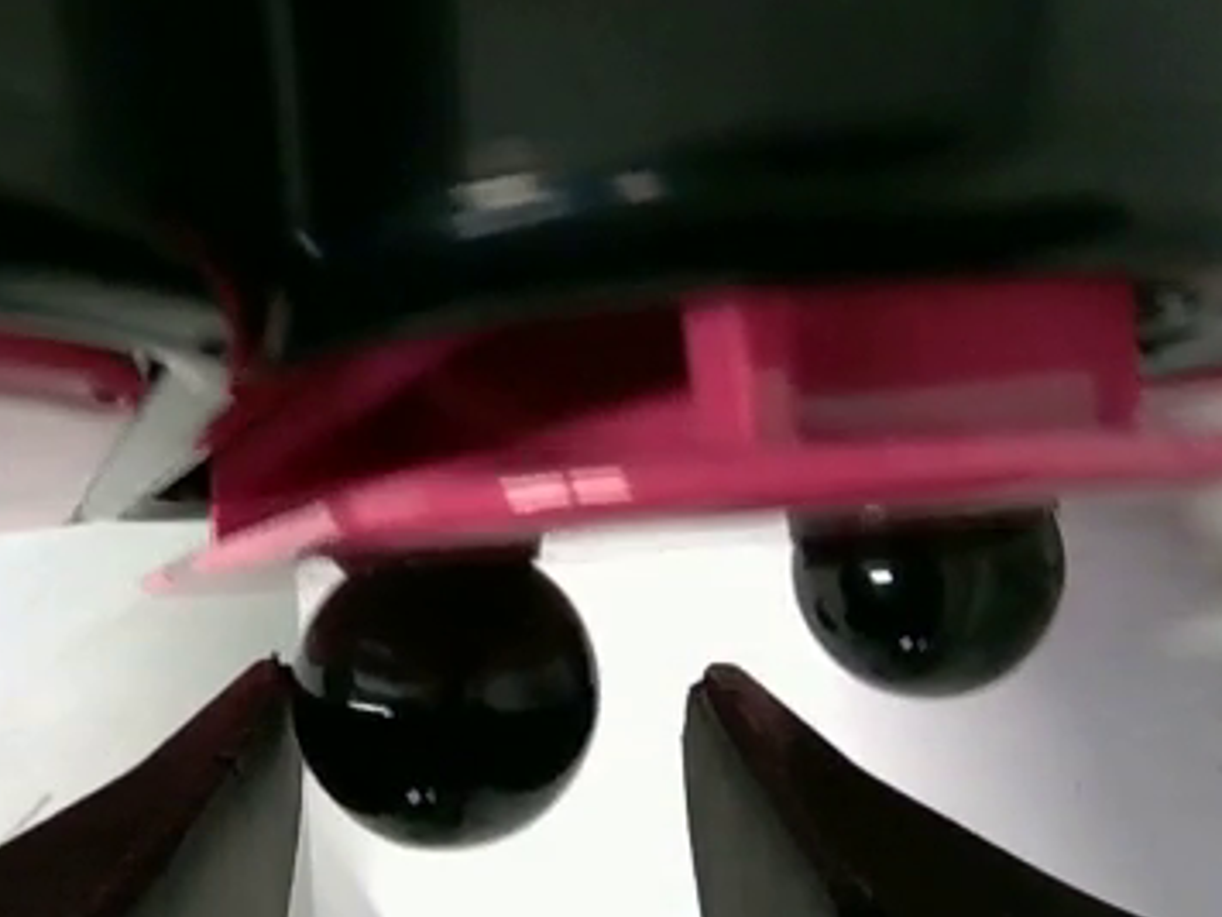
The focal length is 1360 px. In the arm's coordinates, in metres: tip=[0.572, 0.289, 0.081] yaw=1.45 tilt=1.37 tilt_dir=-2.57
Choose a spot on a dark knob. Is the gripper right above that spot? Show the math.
Dark knob: at (444, 695)
Spot straight below the gripper: (1104, 656)
Offset right in the picture ≈ 0.018 m, after correcting for the viewing angle (in raw pixels, the point is left of the landing spot)
Offset up in the picture ≈ 0.002 m
Picture right, in the arm's axes = (cos(yaw), sin(yaw)) = (cos(1.45), sin(1.45)) = (0.121, 0.993)
Picture up, in the arm's axes = (-sin(yaw), cos(yaw)) = (-0.993, 0.121)
Move = offset right * picture right + offset up * picture up = 0.018 * (0.121, 0.993) + 0.002 * (-0.993, 0.121) = (0.000, 0.018) m
New position = tip + move = (0.572, 0.289) + (0.000, 0.018) = (0.572, 0.307) m
Distance to move = sqrt(0.000^2 + 0.018^2) = 0.018 m
Lined up (within 0.02 m)? 0.018 < 0.02, so yes
